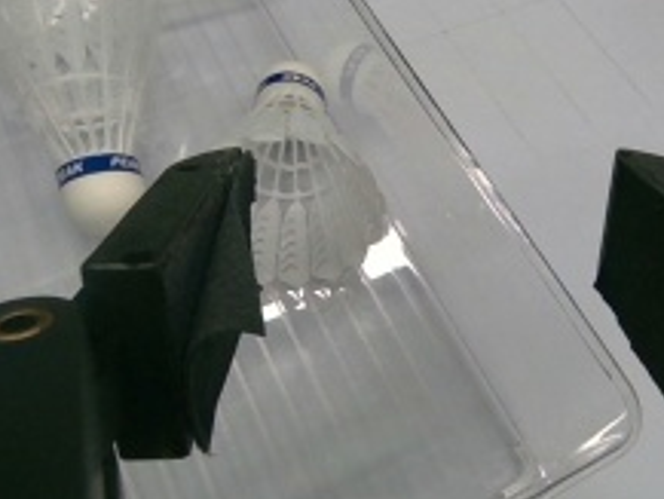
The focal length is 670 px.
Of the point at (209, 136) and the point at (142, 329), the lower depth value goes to the point at (142, 329).
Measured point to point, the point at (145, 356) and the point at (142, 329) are 0.4 centimeters apart.
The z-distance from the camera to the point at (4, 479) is 5.7 centimeters.
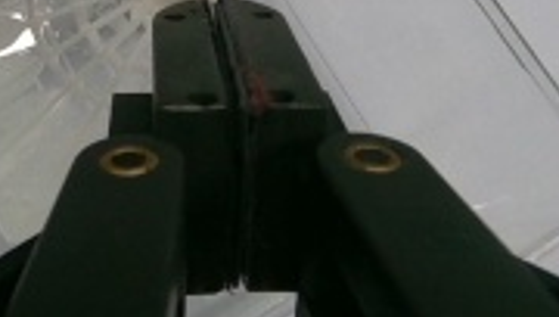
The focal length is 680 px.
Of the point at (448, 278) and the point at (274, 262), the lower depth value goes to the point at (448, 278).
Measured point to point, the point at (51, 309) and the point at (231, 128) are 3.9 centimeters apart.
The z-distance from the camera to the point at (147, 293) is 6.1 centimeters.
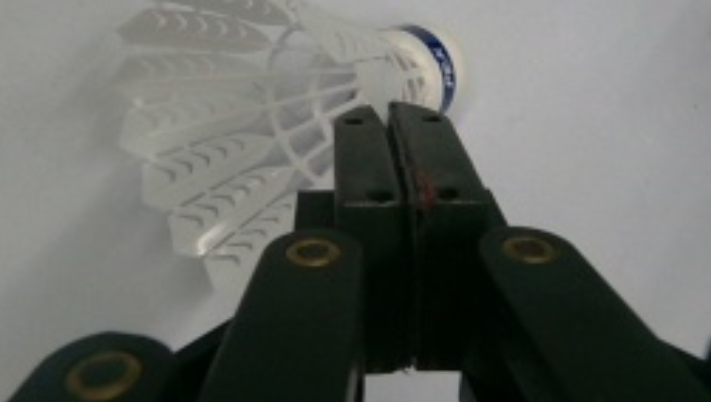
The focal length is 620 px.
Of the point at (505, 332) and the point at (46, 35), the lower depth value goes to the point at (505, 332).
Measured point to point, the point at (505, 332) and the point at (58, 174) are 13.7 centimeters apart.
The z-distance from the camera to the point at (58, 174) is 16.5 centimeters.
